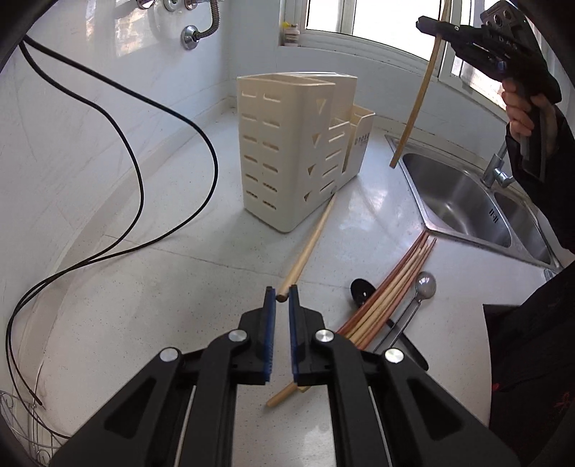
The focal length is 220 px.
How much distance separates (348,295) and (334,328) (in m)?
0.04

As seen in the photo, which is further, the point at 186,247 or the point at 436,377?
the point at 186,247

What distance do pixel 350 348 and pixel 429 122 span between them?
74.8 cm

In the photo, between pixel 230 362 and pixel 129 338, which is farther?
pixel 129 338

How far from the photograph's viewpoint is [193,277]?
219mm

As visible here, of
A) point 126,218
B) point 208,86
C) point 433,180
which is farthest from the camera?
point 433,180

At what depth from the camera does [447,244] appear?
273mm

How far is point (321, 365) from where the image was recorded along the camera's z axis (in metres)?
0.07

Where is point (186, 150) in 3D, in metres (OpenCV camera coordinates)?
(-0.202, -0.188, 0.400)

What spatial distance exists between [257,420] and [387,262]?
8.70 inches

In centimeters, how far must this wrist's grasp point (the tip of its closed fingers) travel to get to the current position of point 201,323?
10.6

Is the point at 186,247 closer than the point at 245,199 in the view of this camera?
Yes

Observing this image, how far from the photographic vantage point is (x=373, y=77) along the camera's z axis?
0.46 meters

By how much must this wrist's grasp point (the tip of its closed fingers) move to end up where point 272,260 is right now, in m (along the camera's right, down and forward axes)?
(-0.012, -0.013, 0.109)

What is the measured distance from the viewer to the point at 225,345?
0.07 metres

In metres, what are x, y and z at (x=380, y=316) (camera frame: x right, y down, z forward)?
(0.092, 0.072, 0.188)

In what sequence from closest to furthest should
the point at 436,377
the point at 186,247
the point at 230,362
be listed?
1. the point at 230,362
2. the point at 436,377
3. the point at 186,247

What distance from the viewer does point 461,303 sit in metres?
0.21

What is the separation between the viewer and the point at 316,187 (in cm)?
25.4

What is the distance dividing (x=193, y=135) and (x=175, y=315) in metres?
0.42

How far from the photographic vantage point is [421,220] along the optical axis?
0.30 metres

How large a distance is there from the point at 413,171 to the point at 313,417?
61.8 centimetres

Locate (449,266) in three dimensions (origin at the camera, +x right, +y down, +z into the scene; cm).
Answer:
(23.2, 3.5, 24.6)

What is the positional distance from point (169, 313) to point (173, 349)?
14.8cm

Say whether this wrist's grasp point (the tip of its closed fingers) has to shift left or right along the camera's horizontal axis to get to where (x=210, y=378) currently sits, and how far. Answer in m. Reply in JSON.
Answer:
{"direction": "left", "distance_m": 0.022}

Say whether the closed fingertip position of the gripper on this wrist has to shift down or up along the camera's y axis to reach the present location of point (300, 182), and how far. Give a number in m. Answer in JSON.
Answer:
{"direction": "up", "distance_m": 0.094}

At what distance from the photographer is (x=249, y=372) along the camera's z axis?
2.58 inches
